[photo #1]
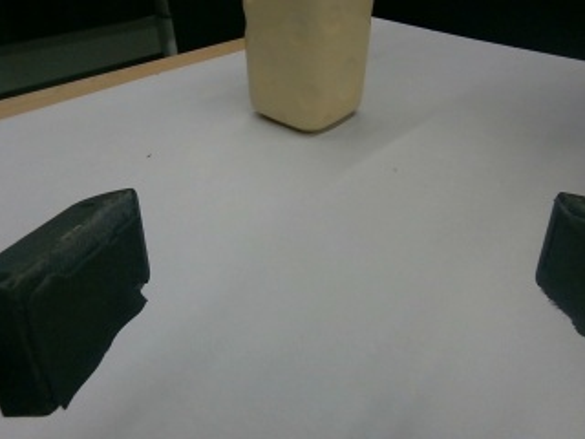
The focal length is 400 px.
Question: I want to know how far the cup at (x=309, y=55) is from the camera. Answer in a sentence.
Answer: Looking through the camera, the cup at (x=309, y=55) is about 11.3 in away.

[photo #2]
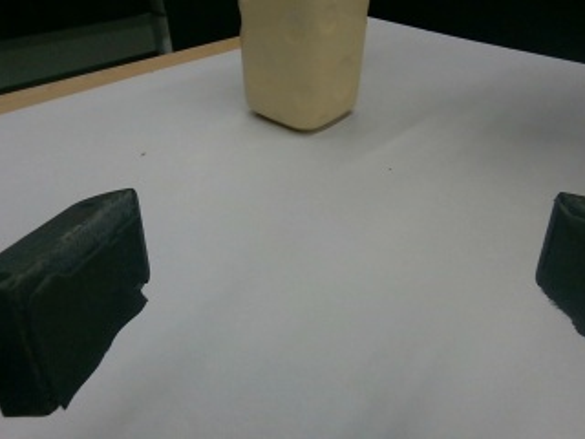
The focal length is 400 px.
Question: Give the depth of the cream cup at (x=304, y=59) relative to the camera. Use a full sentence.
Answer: The camera's distance to the cream cup at (x=304, y=59) comes out to 11.4 in.

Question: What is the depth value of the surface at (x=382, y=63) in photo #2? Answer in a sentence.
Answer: Looking through the camera, the surface at (x=382, y=63) in photo #2 is about 18.8 in away.

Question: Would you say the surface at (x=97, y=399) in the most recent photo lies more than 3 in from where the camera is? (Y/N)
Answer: Y

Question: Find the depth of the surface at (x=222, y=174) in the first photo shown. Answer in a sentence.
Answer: Along the camera's viewing axis, the surface at (x=222, y=174) in the first photo shown is 11.4 in out.

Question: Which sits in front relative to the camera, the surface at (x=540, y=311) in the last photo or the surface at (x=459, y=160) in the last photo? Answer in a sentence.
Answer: The nearer to the camera, of the surface at (x=540, y=311) in the last photo and the surface at (x=459, y=160) in the last photo, is the surface at (x=540, y=311) in the last photo.

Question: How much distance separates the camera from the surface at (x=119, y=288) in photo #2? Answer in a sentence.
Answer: Relative to the camera, the surface at (x=119, y=288) in photo #2 sits at a depth of 2.8 in.

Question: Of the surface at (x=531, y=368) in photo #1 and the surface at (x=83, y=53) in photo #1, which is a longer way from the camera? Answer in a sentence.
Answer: Out of the surface at (x=531, y=368) in photo #1 and the surface at (x=83, y=53) in photo #1, the one further from the camera is the surface at (x=83, y=53) in photo #1.

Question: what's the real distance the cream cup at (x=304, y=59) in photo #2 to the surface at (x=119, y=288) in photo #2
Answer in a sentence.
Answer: Between the cream cup at (x=304, y=59) in photo #2 and the surface at (x=119, y=288) in photo #2, the distance is 10.2 in.

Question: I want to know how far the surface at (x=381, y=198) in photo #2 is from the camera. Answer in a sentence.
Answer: The scene depth at the surface at (x=381, y=198) in photo #2 is 10.5 in.

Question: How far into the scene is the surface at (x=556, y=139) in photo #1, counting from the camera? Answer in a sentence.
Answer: The camera sees the surface at (x=556, y=139) in photo #1 at a depth of 13.1 in.

